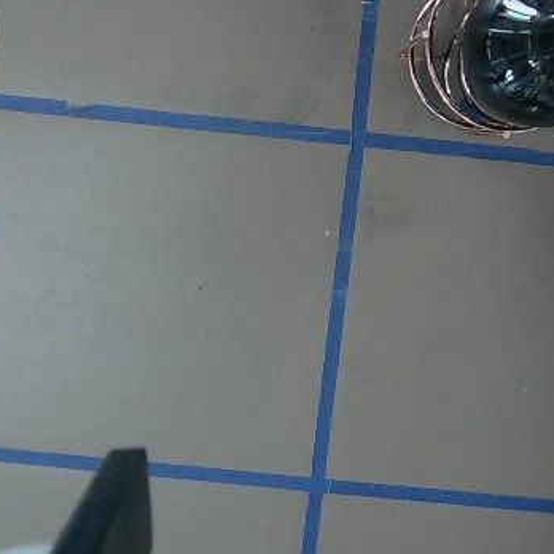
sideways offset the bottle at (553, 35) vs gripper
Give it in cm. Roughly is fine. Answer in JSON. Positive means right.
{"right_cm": 8}

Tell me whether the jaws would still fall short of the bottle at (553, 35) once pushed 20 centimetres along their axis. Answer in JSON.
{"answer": false}

